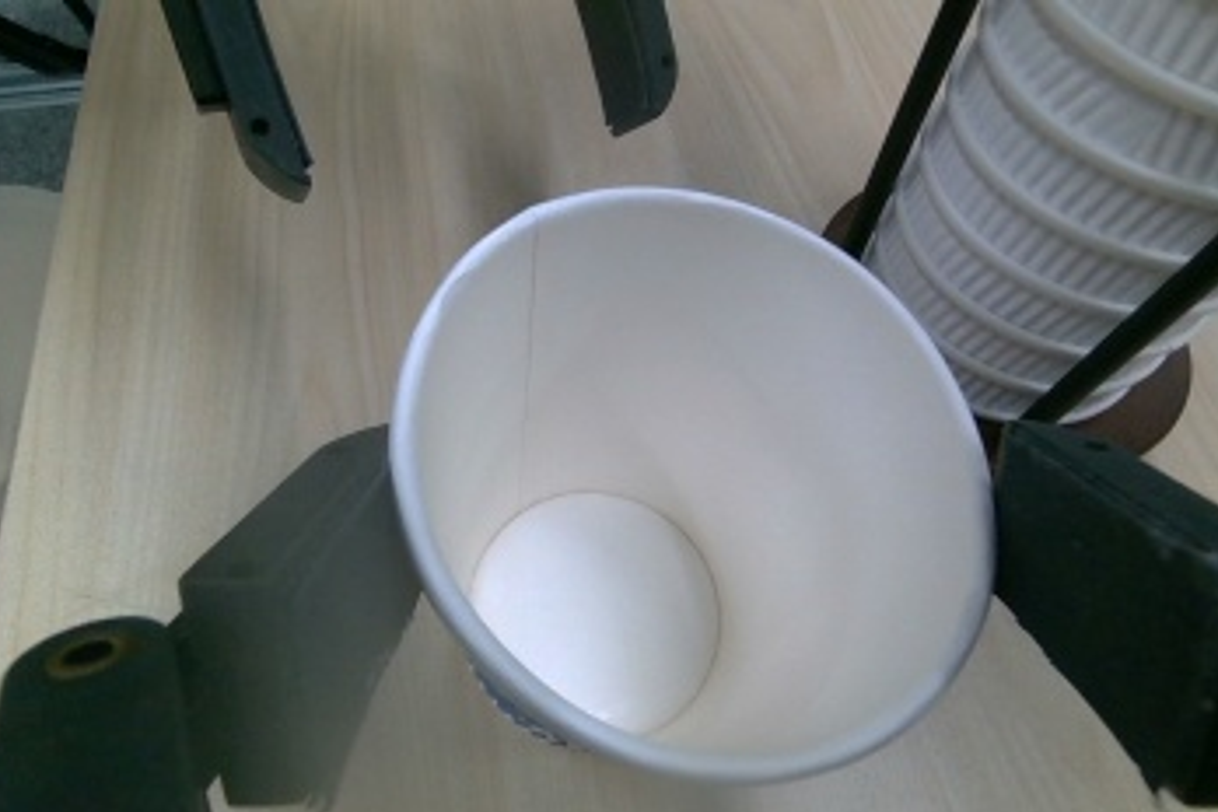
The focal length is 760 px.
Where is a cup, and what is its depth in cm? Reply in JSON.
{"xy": [691, 470], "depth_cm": 14.4}
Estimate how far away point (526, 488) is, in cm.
15.0
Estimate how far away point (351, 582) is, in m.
0.071
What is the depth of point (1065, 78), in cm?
12.9
